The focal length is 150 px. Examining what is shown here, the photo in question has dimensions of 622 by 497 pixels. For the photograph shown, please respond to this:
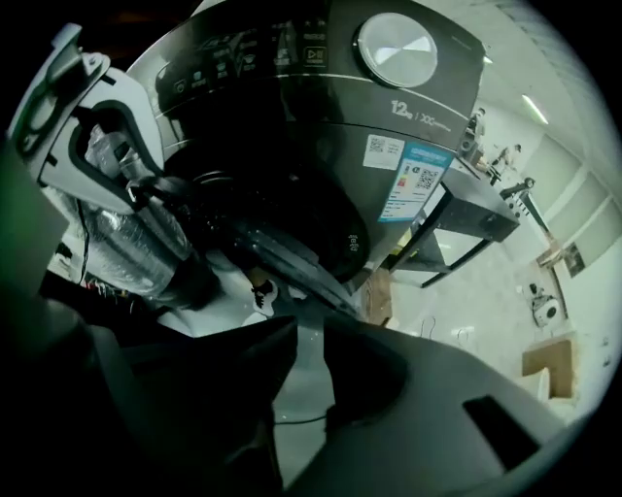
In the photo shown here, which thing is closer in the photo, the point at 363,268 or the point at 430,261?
the point at 363,268

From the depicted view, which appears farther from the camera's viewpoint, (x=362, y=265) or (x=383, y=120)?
(x=362, y=265)

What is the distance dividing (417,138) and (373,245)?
0.589 ft

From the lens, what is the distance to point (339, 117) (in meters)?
0.106

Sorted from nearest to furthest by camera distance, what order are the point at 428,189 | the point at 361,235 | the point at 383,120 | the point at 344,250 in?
the point at 383,120 → the point at 428,189 → the point at 361,235 → the point at 344,250

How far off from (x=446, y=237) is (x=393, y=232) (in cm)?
167.0

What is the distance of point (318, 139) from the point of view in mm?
124

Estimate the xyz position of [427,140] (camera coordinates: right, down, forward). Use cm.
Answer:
(12.0, -11.0, 10.6)

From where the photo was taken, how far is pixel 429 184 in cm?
14.7

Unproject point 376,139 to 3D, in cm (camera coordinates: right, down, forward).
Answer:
(6.5, -10.4, 11.6)

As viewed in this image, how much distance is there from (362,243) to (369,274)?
15.8 cm

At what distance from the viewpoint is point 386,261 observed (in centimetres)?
82.8

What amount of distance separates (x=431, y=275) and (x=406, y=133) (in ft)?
4.655

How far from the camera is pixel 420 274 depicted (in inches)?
42.43

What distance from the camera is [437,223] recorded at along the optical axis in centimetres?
42.9

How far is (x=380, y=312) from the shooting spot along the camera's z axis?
669 millimetres

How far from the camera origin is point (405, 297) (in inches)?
38.22

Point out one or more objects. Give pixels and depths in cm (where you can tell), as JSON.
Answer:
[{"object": "big silver dial", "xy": [397, 48]}, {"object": "washing machine", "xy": [322, 117], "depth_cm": 10.7}]
